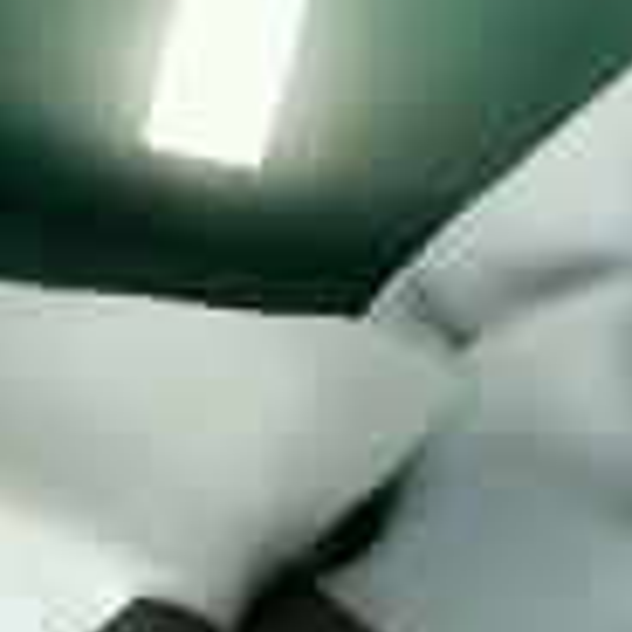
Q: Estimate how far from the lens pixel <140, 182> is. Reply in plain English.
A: It's roughly 27.6 cm from the lens.
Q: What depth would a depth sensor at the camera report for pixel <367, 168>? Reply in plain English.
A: Roughly 26.7 cm.
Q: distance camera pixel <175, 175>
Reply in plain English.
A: Close to 27.4 cm.
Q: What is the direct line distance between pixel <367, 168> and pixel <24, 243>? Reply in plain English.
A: ~6.4 cm
